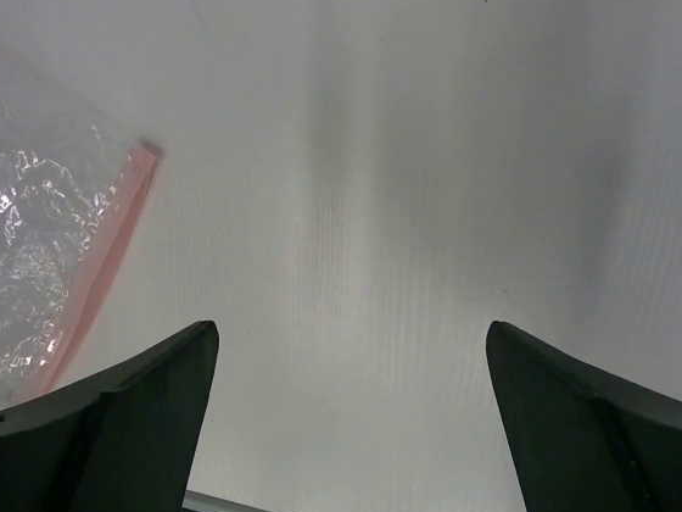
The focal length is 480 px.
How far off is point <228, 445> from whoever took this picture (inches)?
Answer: Approx. 12.2 inches.
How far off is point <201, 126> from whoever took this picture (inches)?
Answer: Approx. 10.4 inches.
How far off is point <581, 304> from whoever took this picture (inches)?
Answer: Approx. 8.8 inches.
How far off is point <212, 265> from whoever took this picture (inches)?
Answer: Approx. 11.1 inches.
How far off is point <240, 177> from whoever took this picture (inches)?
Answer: Approx. 10.4 inches.
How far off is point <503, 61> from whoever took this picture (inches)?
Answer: Approx. 8.3 inches.
